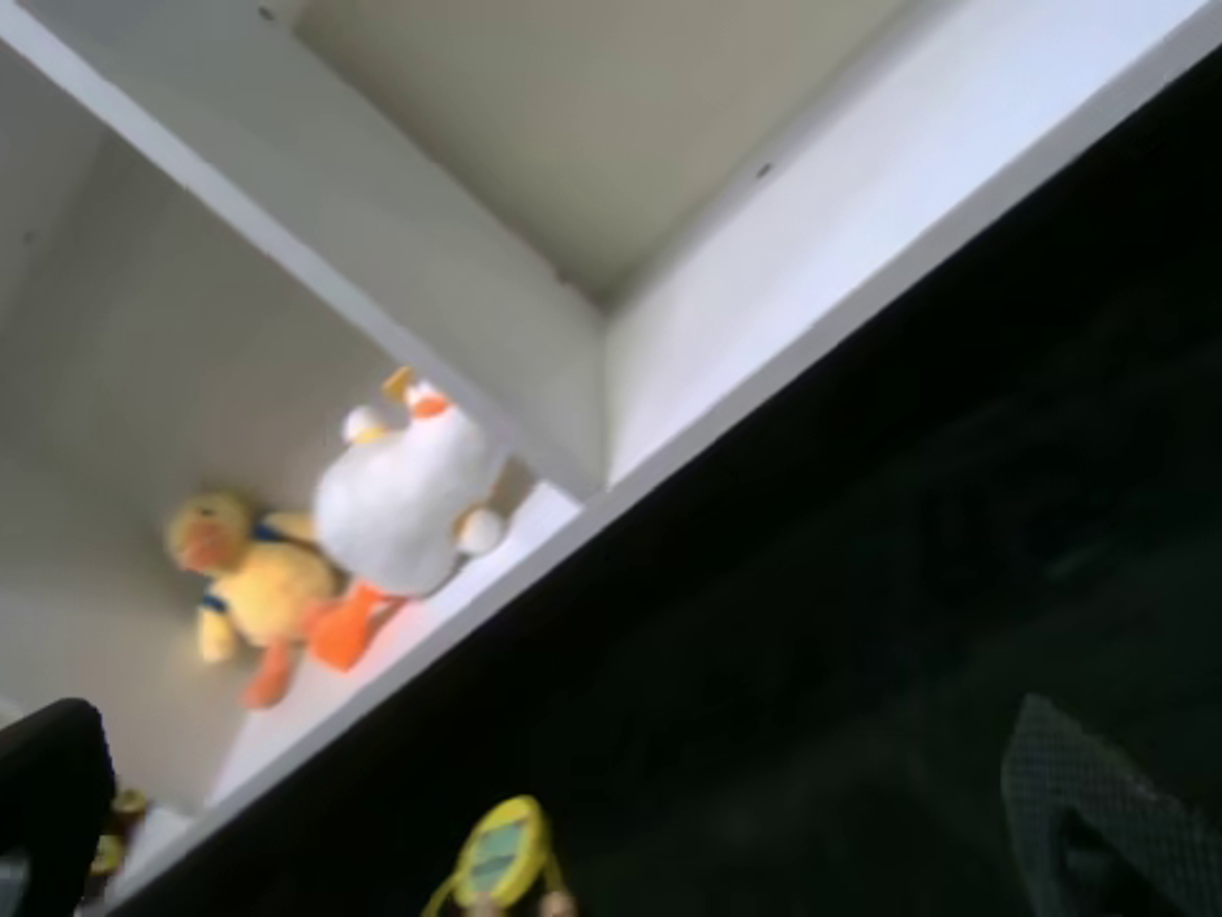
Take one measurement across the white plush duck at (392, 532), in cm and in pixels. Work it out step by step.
True size: about 7.4 cm
Edge pixels: (333, 465), (439, 585)
Apparent size = sqrt((439 - 333)^2 + (585 - 465)^2) = 160 px
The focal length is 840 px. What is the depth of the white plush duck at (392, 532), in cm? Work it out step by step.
Distance from the camera = focal length * true size / apparent size = 840 * 7.4 / 160 = 38.9 cm
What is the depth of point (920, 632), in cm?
27.8
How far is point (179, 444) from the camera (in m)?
0.528
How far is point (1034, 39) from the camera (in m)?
0.281
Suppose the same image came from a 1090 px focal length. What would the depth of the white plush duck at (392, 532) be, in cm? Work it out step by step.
Distance from the camera = focal length * true size / apparent size = 1090 * 7.4 / 160 = 50.4 cm
